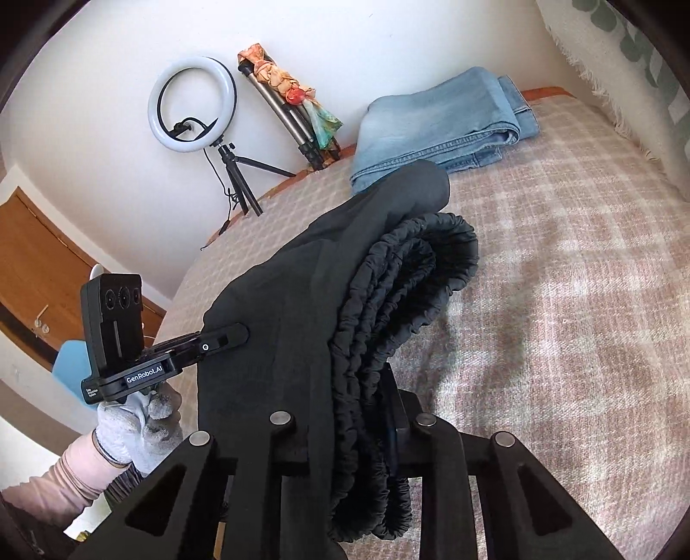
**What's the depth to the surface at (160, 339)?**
Close to 0.627m.

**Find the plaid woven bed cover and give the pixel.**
(561, 302)

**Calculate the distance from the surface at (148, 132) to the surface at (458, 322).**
Around 0.921m, point to point.

